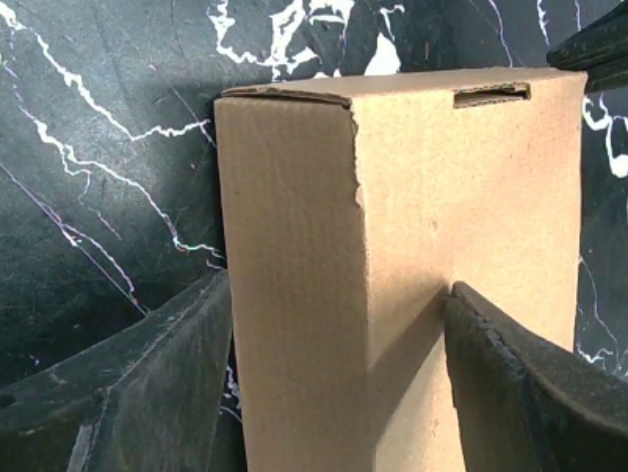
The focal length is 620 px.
Prompt: What is the fingertip distance to the box at 400,198?
Response: 1.3 inches

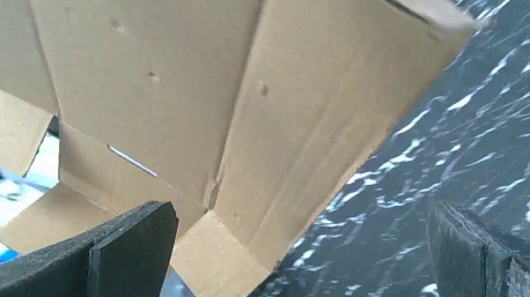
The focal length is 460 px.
Prompt: What is the fingertip distance to the paper box at 184,29?
Response: 2.6 inches

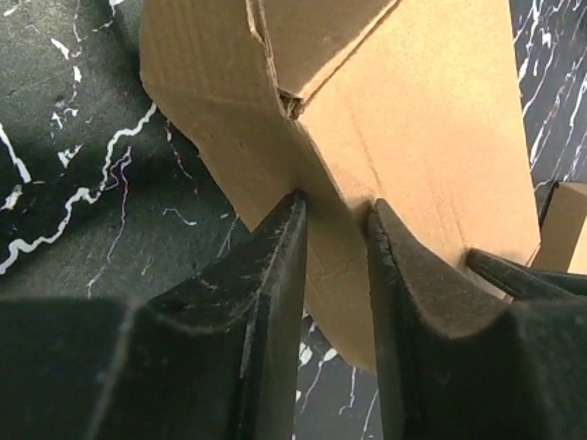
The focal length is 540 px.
Prompt: What is the fingertip distance to the paper box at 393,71?
Response: 1.7 inches

